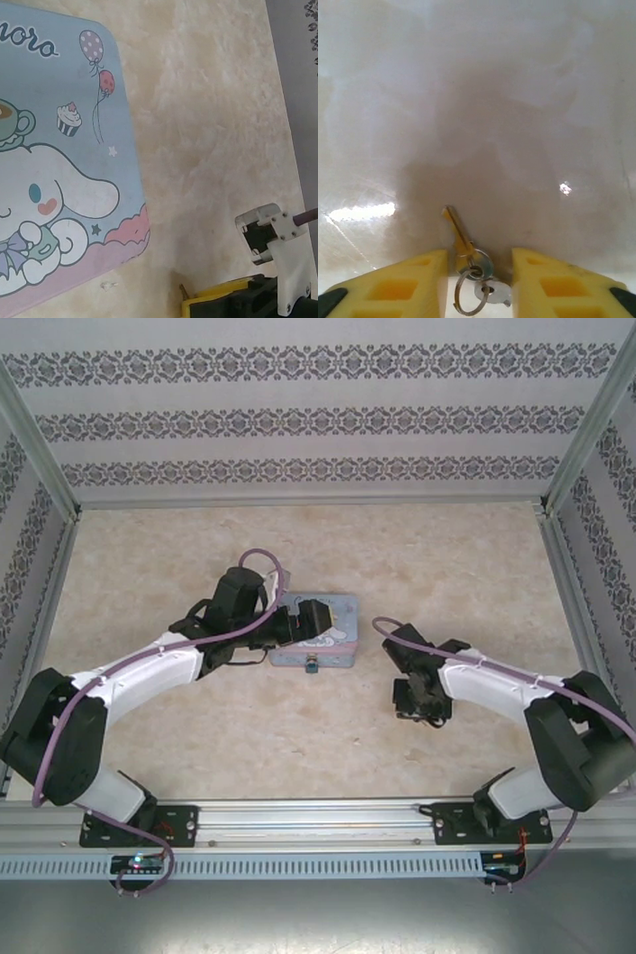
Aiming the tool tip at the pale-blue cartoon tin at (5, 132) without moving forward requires 0.061 meters left and 0.023 meters up.
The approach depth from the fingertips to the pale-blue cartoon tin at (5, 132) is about 0.067 meters.
